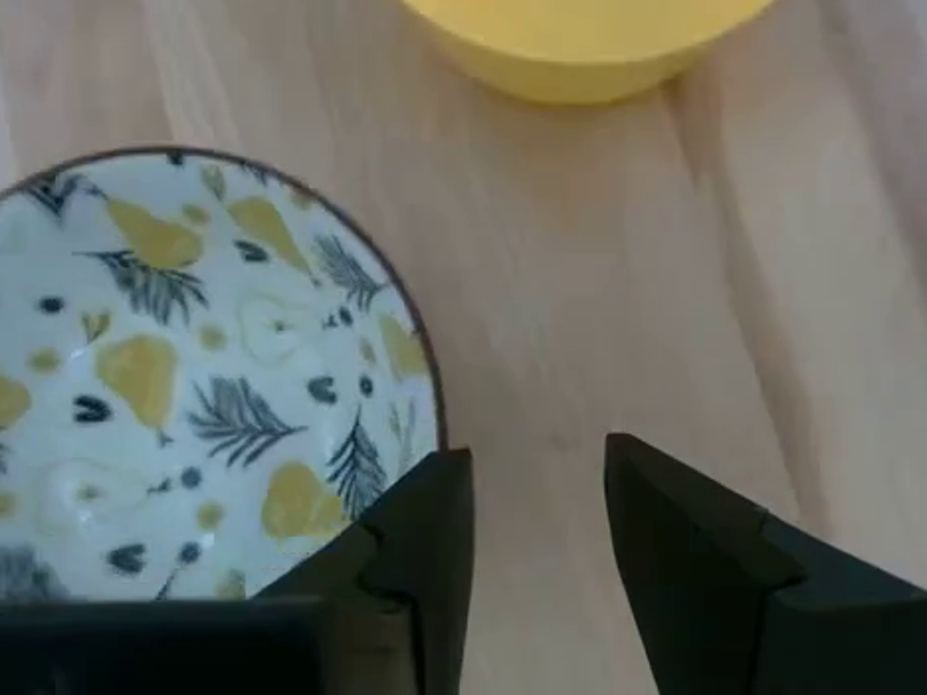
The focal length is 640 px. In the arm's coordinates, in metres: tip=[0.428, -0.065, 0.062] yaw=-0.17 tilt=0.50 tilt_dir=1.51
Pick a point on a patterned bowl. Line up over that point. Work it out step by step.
Patterned bowl: at (131, 387)
Spot straight below the gripper: (525, 451)
Error right in the picture ≈ -0.101 m
Error up in the picture ≈ 0.016 m
Picture right, in the arm's axes = (cos(yaw), sin(yaw)) = (cos(-0.17), sin(-0.17)) = (0.986, -0.169)
Picture up, in the arm's axes = (-sin(yaw), cos(yaw)) = (0.169, 0.986)
Move = error right × picture right + error up × picture up = -0.101 × (0.986, -0.169) + 0.016 × (0.169, 0.986) = (-0.097, 0.033) m
Goal = tip + move = (0.428, -0.065) + (-0.097, 0.033) = (0.331, -0.032) m
Distance to move = √((-0.097)² + 0.033²) = 0.102 m
Lined up before moving (within 0.02 m)? 0.102 ≥ 0.02, so no
